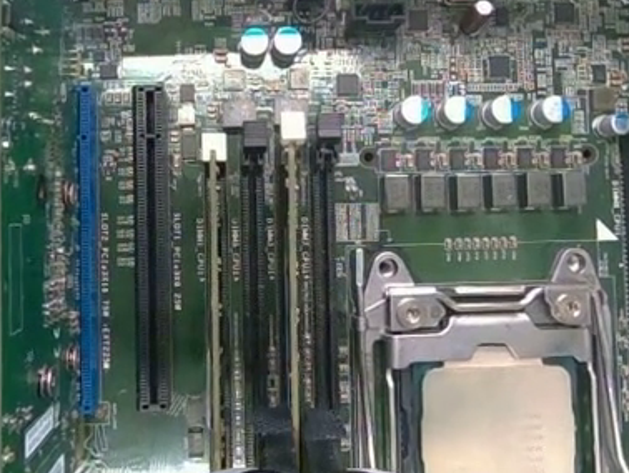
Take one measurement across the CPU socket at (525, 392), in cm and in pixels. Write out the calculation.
True size ≈ 7.4 cm
Endpoints: (361, 392), (618, 392)
Apparent size = 618 - 361 = 257 px
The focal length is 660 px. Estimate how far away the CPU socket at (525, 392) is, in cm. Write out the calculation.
Distance from the camera = focal length · true size / apparent size = 660 · 7.4 / 257 = 19.0 cm
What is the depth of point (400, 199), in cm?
18.9
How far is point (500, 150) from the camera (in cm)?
19.5
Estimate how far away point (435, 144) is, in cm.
19.5
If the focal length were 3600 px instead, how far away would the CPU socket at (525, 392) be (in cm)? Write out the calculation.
Distance from the camera = focal length · true size / apparent size = 3600 · 7.4 / 257 = 103.7 cm
